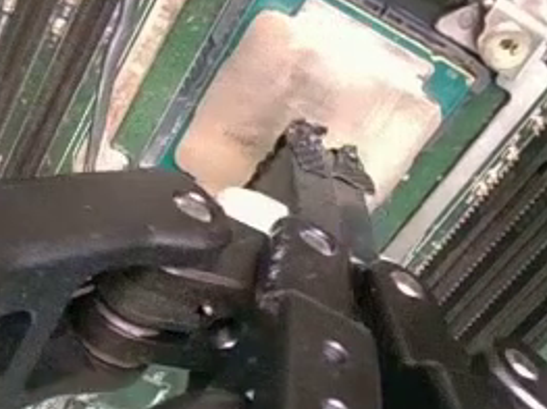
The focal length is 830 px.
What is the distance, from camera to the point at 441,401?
0.312ft

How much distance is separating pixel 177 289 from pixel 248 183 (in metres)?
0.07

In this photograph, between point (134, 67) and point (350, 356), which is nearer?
point (350, 356)

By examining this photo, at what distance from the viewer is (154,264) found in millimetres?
103

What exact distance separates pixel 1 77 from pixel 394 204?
0.283 feet

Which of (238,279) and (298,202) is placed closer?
(238,279)

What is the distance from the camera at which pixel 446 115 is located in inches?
6.51

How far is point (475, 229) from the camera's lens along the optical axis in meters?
0.18

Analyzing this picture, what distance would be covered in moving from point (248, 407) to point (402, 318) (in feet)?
0.13

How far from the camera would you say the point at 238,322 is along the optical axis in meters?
0.11

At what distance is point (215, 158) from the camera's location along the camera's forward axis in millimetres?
168

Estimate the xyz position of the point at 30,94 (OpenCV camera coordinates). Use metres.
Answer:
(-0.049, -0.022, 0.166)

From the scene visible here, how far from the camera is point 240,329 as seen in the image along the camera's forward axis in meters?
0.11

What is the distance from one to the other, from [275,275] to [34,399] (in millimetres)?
34

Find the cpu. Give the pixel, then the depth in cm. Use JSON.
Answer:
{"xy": [298, 84], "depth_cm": 15.9}

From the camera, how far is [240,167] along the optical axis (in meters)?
0.17

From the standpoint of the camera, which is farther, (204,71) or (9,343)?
(204,71)

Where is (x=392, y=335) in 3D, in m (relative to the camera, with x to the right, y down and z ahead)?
(0.016, 0.018, 0.112)
